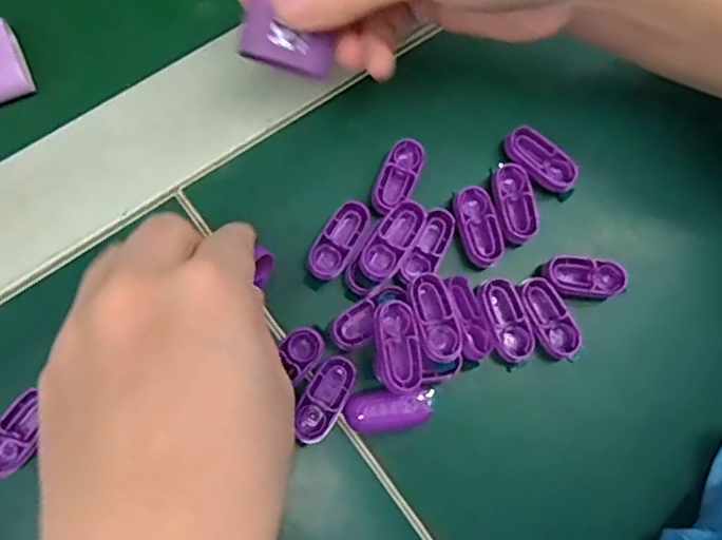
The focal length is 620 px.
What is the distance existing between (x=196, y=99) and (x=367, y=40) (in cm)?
8.2

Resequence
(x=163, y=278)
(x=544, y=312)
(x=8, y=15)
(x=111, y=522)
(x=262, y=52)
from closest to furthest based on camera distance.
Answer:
(x=111, y=522)
(x=163, y=278)
(x=262, y=52)
(x=544, y=312)
(x=8, y=15)

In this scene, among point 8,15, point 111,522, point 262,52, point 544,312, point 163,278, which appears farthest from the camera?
point 8,15

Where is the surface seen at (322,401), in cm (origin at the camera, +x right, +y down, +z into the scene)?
(-1.5, 5.0, 23.5)

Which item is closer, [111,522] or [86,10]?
[111,522]

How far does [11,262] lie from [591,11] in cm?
23.9

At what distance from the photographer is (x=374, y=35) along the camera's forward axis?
0.776 feet

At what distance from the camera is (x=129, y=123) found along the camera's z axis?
26.2cm

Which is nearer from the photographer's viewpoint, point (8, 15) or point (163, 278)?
point (163, 278)

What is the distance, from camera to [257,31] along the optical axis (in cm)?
22.0

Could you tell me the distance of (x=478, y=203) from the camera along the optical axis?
0.263 meters

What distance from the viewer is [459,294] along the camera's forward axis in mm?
249

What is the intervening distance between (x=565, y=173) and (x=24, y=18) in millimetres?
247

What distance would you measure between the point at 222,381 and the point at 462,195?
0.141 metres

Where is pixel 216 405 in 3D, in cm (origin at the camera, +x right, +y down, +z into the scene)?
(-3.7, 3.4, 15.8)

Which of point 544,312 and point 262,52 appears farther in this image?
point 544,312

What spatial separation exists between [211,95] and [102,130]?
4.7cm

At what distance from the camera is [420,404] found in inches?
9.31

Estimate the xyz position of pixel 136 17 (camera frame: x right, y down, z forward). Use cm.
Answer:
(-10.1, -11.4, 28.0)

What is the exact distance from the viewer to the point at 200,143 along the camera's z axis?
0.265 metres

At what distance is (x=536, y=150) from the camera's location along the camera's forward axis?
0.881 feet

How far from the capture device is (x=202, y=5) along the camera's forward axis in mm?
279

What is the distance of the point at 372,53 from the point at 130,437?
0.157 m
